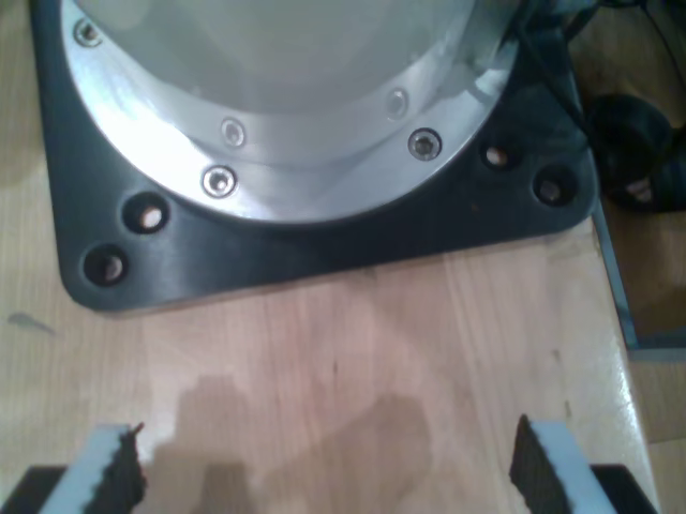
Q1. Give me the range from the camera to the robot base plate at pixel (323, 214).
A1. It's about 16.6cm away.

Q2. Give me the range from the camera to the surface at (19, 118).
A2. It's about 18.7cm away.

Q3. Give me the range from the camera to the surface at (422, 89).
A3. It's about 15.3cm away.

